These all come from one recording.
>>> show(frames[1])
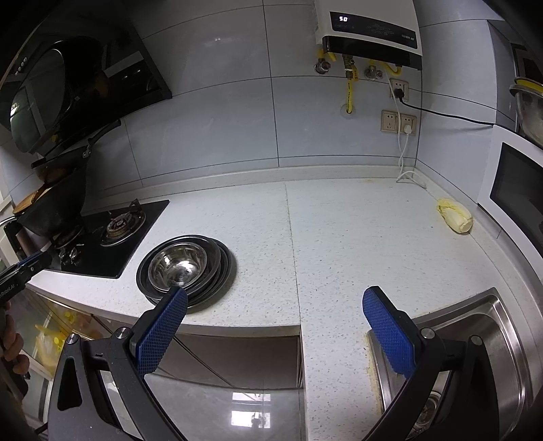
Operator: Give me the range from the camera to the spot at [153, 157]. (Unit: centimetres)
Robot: 69.5
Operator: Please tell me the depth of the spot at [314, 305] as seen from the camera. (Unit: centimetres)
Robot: 36.4
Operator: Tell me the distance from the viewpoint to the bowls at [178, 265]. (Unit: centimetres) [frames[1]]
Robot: 45.0
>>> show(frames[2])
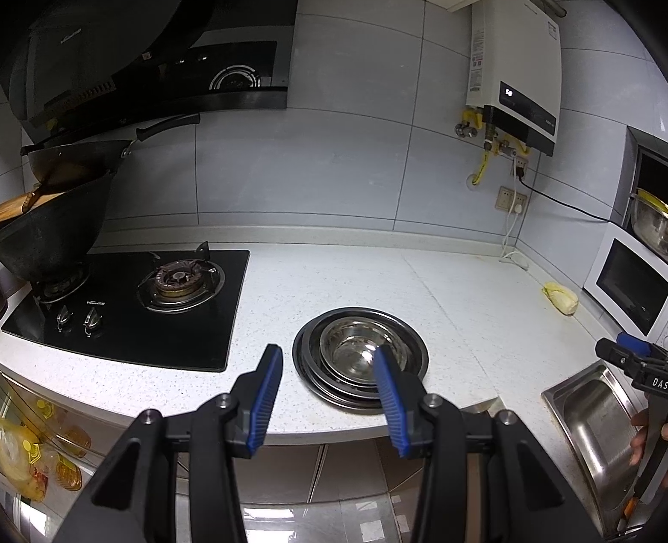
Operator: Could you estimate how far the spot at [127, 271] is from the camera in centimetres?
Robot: 52.8
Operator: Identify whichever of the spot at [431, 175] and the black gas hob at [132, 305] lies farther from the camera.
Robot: spot at [431, 175]
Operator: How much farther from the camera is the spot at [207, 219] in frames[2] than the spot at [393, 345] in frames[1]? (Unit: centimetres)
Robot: 62.9
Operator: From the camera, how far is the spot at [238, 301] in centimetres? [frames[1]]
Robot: 38.6
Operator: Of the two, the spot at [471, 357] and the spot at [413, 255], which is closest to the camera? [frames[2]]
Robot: spot at [471, 357]
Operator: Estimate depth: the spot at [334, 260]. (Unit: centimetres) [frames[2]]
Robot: 70.1
